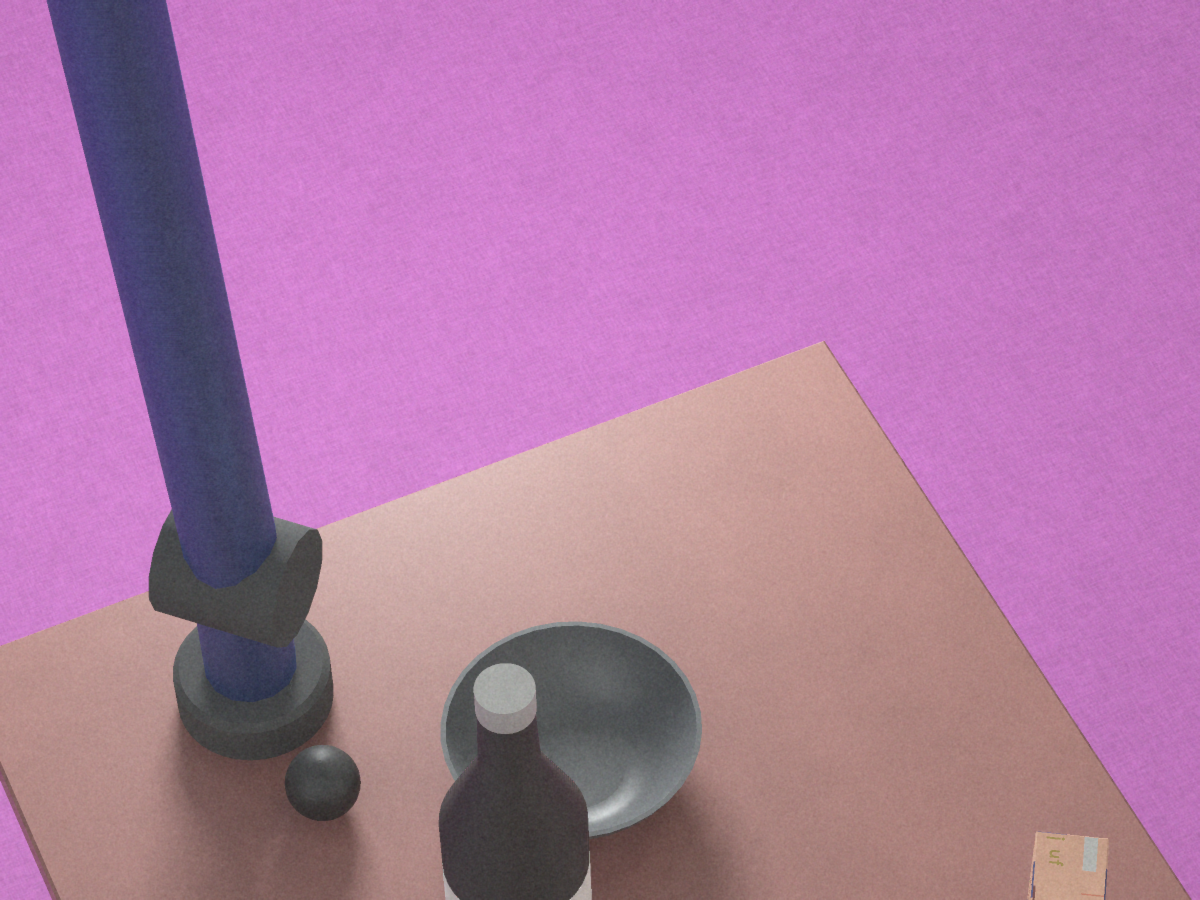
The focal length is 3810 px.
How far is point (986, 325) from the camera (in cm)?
335.3
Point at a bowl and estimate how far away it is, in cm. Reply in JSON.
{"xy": [593, 716], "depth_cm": 219.1}
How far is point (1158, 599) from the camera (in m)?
3.16
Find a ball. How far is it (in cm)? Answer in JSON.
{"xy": [322, 783], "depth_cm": 212.4}
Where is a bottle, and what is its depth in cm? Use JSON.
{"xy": [513, 806], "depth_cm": 188.7}
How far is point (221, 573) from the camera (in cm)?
206.6
